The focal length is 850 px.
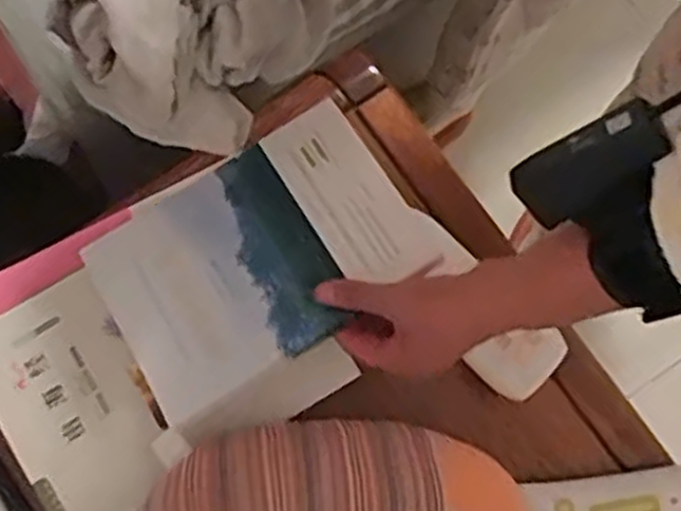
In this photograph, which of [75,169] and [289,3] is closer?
[289,3]

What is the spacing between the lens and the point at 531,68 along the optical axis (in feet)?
3.866

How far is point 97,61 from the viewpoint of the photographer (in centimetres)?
45.6

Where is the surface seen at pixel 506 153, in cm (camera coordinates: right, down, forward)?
(22.6, -14.0, 119.0)

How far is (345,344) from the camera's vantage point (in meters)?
0.548

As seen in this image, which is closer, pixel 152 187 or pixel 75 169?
pixel 152 187

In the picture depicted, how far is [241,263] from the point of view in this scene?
568 millimetres

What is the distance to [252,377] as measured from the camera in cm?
54.6

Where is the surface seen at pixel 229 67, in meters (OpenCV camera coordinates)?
(-0.061, -0.103, 0.461)

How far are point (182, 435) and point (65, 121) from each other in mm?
327

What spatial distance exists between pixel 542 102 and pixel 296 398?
0.734 metres

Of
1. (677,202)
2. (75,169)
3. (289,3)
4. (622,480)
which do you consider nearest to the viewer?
(677,202)

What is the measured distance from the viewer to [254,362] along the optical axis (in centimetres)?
54.7

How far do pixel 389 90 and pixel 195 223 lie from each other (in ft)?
0.665

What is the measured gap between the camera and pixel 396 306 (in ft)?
1.674

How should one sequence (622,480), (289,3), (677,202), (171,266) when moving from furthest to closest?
1. (622,480)
2. (171,266)
3. (289,3)
4. (677,202)

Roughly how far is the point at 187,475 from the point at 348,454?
4.37 inches

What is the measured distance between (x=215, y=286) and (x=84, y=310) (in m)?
0.107

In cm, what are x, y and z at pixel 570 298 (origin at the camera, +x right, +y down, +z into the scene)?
(11.8, 2.2, 44.9)

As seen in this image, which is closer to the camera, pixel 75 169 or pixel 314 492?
pixel 314 492

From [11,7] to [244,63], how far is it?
33.8 centimetres

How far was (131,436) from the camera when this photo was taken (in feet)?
1.911

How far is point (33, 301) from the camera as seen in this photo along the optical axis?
0.588m
